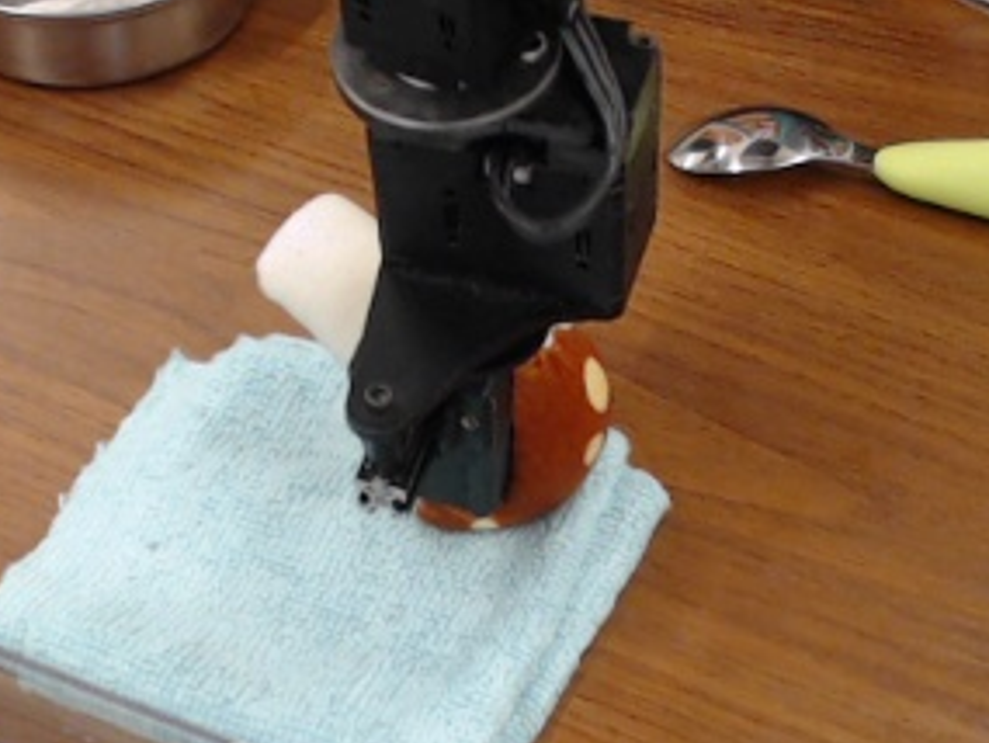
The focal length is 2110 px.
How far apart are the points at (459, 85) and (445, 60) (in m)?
0.005
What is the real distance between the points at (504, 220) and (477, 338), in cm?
2.2
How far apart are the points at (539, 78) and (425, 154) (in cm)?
2.5
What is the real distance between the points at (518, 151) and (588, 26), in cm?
2.7
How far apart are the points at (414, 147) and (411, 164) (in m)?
0.005
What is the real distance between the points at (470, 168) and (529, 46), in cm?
2.3
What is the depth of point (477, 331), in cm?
38.1
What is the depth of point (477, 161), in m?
0.363
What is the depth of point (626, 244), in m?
0.372
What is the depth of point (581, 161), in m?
0.355
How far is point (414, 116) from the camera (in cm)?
35.1
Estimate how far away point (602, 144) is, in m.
0.353
